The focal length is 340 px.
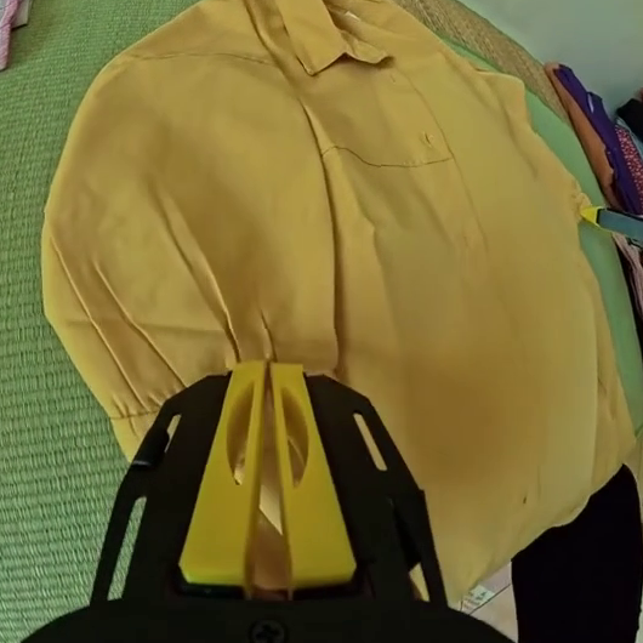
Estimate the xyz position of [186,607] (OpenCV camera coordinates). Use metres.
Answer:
(-0.021, 0.047, 0.041)

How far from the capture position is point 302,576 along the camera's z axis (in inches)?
2.14

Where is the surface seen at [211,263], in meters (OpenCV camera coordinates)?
(-0.064, -0.036, 0.197)

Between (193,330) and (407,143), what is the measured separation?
0.871ft

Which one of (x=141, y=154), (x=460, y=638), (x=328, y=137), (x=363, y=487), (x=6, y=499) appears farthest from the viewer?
(x=328, y=137)

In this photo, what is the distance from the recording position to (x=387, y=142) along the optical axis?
300mm

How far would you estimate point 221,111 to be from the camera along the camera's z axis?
0.756 ft

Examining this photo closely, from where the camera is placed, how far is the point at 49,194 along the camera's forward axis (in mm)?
174

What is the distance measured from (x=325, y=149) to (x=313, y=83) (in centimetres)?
9.1

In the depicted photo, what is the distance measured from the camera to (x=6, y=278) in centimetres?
15.2

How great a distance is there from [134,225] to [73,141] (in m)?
0.08

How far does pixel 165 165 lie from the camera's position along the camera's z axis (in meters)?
0.20

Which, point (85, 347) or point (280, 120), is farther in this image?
point (280, 120)

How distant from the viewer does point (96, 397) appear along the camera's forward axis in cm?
15.8

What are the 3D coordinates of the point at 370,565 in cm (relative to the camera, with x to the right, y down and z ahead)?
(1.2, 4.8, 5.7)

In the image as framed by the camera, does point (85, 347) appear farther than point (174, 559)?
Yes

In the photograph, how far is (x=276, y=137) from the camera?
9.58 inches

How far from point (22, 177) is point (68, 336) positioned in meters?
0.13

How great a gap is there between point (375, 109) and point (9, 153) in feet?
1.03

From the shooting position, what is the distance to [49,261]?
154 mm

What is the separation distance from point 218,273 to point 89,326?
3.19 inches

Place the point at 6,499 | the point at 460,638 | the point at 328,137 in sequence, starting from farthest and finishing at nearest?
the point at 328,137, the point at 6,499, the point at 460,638

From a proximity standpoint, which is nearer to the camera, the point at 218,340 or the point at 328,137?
the point at 218,340
